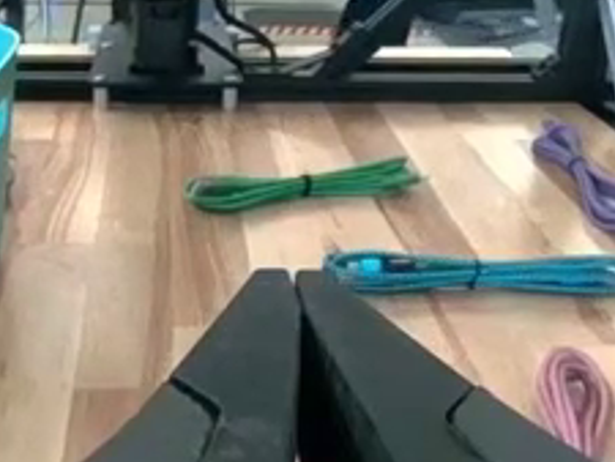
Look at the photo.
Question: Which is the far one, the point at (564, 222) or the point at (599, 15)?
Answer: the point at (599, 15)

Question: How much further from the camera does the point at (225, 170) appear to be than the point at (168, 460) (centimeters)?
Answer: 55.6cm

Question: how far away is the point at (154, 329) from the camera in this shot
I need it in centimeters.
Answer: 43.2cm

